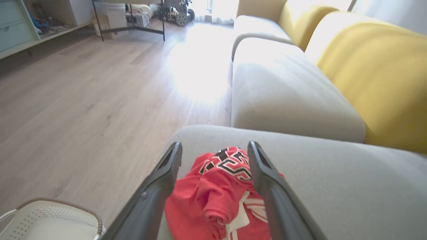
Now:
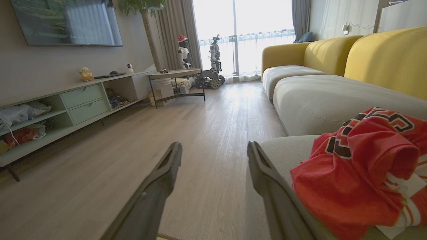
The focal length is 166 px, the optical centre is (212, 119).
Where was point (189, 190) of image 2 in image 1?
[121, 153]
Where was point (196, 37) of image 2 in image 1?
out of view
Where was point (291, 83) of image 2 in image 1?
[249, 50]
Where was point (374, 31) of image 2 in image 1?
[350, 7]
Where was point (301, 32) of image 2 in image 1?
out of view
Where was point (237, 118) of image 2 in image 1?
[192, 73]
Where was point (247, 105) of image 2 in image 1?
[207, 58]
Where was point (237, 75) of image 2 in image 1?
[209, 13]
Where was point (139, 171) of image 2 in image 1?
[70, 125]
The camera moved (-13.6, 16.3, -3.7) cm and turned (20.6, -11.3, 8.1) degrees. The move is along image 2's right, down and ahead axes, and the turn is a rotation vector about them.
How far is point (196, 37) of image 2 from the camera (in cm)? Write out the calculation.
In image 1: out of view, so can't triangulate
Depth: about 359.6 cm
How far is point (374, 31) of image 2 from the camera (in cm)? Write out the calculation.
In image 1: (350, 7)
Lens distortion: too large to triangulate
Depth: about 147.1 cm
